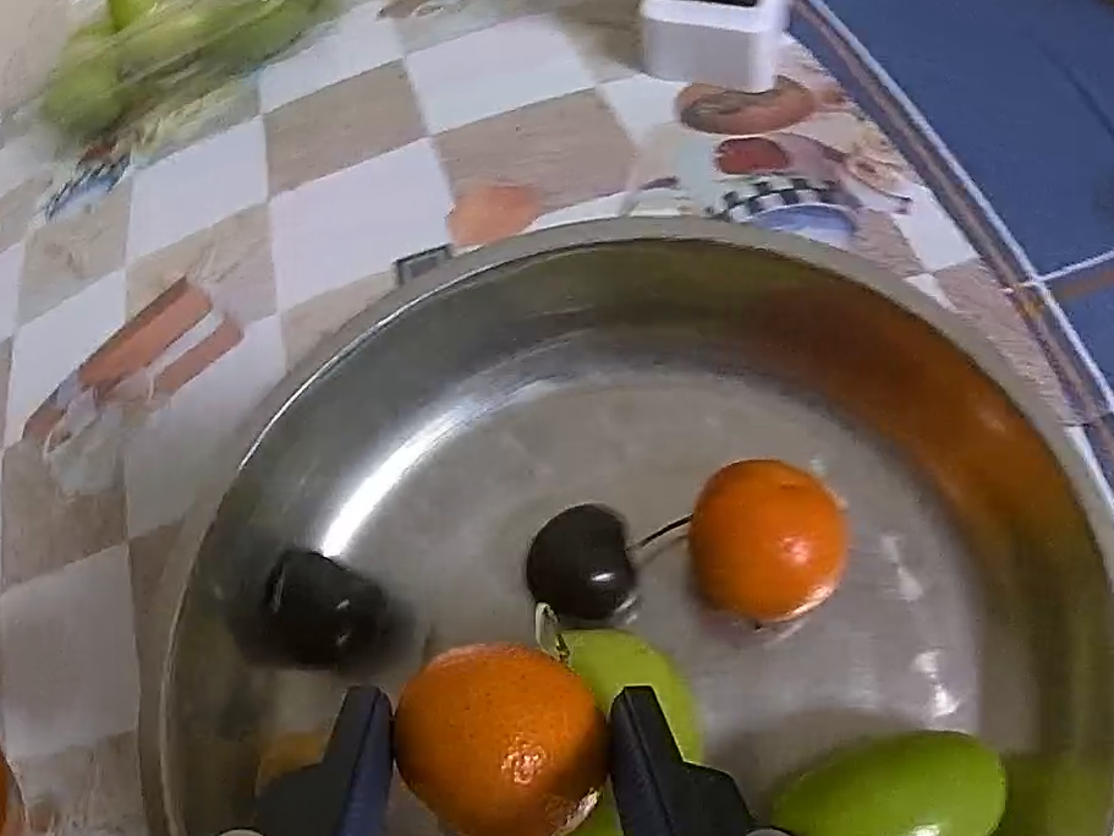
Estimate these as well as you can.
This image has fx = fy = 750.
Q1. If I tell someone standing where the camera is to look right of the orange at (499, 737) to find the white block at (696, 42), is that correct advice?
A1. yes

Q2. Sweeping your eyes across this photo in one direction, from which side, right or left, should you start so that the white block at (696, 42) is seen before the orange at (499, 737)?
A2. right

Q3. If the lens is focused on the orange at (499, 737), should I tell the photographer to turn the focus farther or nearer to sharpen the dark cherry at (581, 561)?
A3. farther

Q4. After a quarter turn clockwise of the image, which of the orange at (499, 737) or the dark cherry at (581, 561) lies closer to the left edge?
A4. the orange

